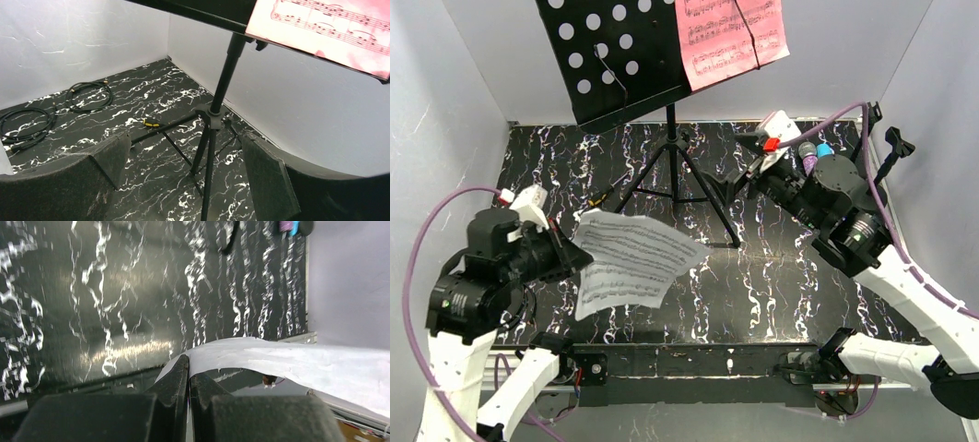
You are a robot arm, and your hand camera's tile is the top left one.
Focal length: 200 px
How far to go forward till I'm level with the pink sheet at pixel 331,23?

10.2 centimeters

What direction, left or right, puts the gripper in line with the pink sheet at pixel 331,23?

right

